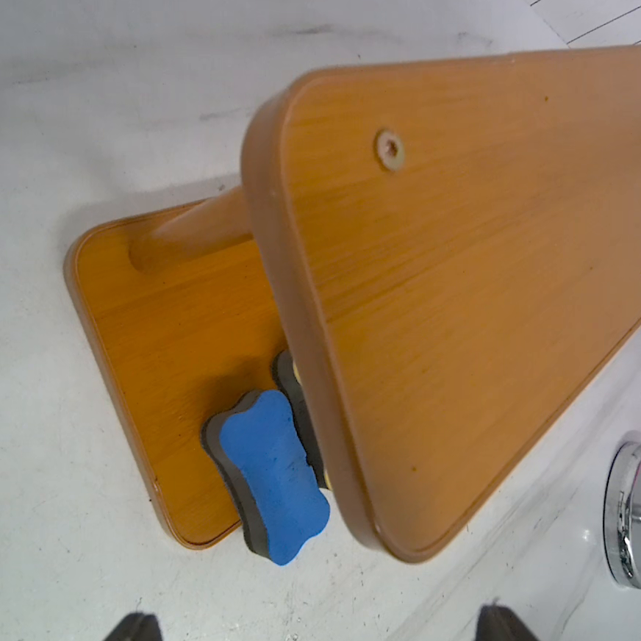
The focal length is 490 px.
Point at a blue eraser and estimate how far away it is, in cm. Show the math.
Position in the image: (253, 448)
Endpoints: (237, 404), (300, 547)
Apparent size = sqrt((300 - 237)^2 + (547 - 404)^2) = 156 px
Physical size ≈ 6.9 cm
Depth = focal length * physical size / apparent size = 490 * 6.9 / 156 = 21.7 cm
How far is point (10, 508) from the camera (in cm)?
18.1
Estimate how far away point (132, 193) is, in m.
0.21
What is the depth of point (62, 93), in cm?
19.5
